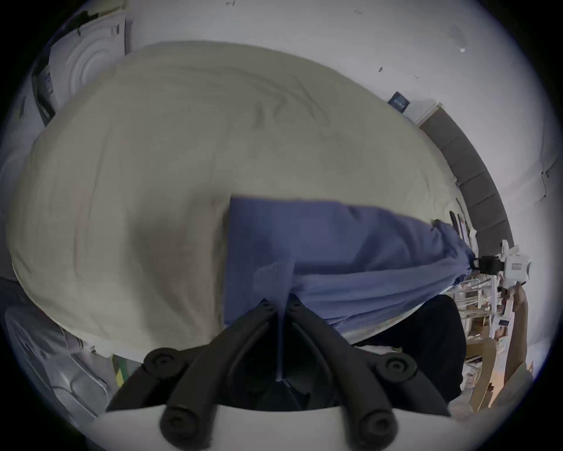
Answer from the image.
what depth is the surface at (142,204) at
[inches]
About 5.1 inches.
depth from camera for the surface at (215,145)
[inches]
That's 7.2 inches.
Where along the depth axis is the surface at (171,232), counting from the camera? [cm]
Its depth is about 13.3 centimeters.
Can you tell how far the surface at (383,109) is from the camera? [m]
Depth: 0.569 meters.
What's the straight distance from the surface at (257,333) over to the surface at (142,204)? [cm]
About 16.1 centimeters, straight-line.
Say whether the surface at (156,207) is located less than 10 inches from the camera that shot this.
yes
